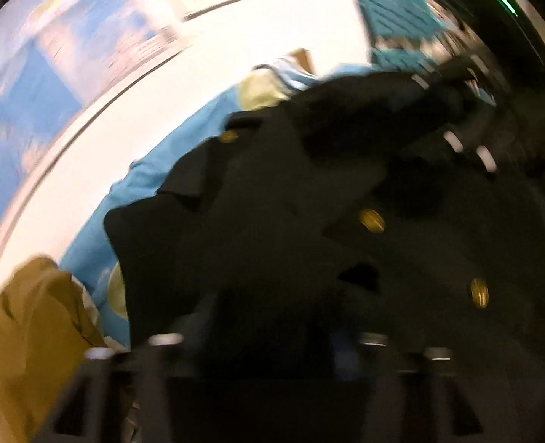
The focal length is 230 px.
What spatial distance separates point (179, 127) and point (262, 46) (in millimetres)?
203

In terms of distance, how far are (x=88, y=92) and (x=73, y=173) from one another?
94mm

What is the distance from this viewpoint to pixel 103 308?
18.2 cm

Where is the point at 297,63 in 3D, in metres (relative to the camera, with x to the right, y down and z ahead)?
(0.045, -0.280, 0.344)

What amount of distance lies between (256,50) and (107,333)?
43.0 centimetres

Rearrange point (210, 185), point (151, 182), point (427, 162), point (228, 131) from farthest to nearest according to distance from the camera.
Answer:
point (151, 182) > point (228, 131) > point (210, 185) > point (427, 162)

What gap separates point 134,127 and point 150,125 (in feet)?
0.07

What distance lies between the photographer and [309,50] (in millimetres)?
379

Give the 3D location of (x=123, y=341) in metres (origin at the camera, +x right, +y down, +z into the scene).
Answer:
(-0.131, 0.104, 0.156)

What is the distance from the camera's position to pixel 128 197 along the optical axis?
241 millimetres

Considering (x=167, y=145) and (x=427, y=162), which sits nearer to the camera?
(x=427, y=162)

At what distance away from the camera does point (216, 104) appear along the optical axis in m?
0.28

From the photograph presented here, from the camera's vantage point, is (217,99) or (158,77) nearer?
(158,77)

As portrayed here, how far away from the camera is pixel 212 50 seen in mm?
256

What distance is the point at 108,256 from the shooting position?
0.776 ft

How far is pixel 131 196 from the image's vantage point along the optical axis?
0.24 metres

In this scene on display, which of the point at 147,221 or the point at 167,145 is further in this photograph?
the point at 167,145

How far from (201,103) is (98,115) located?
5.54 inches

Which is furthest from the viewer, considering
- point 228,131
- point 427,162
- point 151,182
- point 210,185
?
point 151,182

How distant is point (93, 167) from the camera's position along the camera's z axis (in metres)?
0.21

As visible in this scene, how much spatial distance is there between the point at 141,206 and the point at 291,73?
0.32 metres

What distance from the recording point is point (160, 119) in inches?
10.00

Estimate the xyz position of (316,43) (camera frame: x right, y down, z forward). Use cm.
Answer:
(9.6, -37.8, 38.3)
